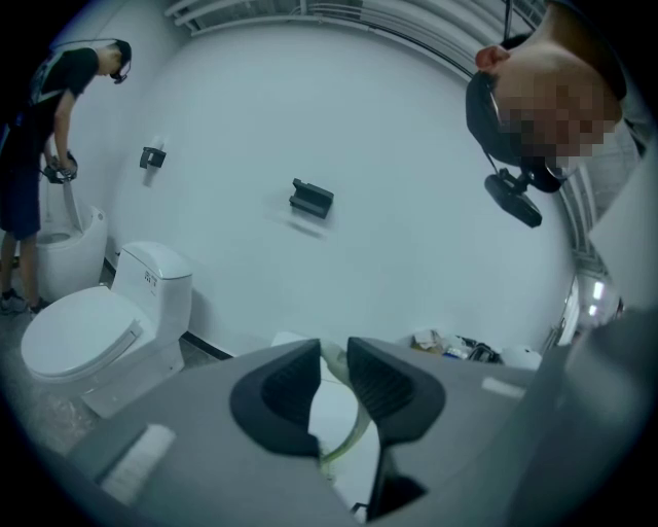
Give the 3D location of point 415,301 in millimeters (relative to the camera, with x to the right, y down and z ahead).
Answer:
(436, 205, 740)

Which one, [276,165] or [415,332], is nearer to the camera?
[276,165]

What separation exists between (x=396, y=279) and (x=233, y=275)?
80.2 centimetres

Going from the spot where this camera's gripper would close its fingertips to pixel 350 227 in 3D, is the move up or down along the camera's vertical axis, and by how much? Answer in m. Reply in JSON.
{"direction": "up", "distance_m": 0.206}

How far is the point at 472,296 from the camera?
756 mm

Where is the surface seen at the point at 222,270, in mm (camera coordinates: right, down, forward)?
(-556, 42, 687)

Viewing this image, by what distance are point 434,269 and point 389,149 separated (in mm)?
642

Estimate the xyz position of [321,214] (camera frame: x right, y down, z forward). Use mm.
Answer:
(-48, -204, 648)

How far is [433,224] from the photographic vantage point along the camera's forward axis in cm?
68.9

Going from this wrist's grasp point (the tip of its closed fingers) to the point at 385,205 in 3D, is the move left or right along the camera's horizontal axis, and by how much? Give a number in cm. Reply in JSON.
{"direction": "right", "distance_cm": 23.5}

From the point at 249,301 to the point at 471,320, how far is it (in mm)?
1349

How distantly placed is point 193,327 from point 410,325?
129.1cm

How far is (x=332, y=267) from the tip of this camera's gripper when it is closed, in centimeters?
59.3

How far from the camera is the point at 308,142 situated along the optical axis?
2.025ft

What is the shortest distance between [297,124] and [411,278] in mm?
953

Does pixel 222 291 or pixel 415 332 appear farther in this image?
pixel 415 332

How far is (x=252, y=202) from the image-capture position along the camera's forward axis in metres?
0.650

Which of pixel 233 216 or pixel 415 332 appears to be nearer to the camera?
pixel 233 216

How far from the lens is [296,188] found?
61.2 centimetres

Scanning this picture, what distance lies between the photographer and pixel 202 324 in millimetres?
727

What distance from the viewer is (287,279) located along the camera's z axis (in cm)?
70.2

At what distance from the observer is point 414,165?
0.644m

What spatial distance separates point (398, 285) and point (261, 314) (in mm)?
700

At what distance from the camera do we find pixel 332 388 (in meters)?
0.434

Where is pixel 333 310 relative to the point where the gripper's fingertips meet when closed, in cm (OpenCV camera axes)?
(-0.2, 18.1, 62.0)
